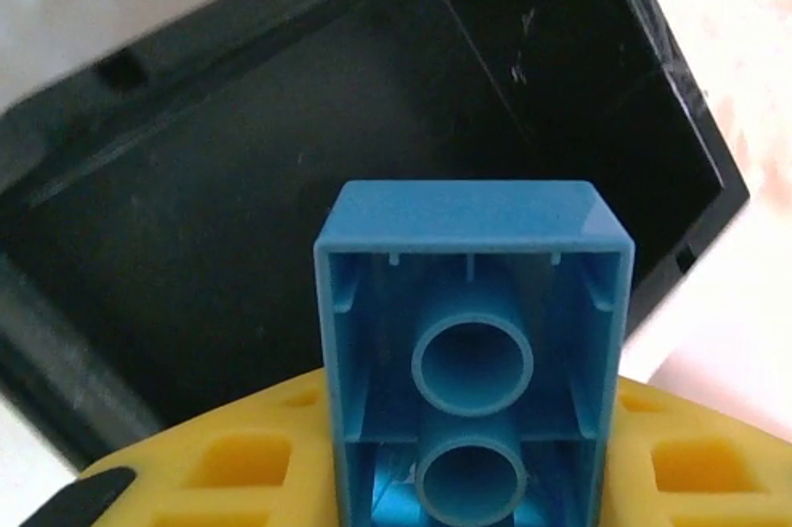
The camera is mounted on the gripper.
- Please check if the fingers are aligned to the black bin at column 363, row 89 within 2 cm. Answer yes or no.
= no
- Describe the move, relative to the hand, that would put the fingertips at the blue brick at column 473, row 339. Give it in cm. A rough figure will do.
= 0 right, 2 up, 1 back
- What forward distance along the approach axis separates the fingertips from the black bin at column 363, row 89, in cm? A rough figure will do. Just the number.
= 13
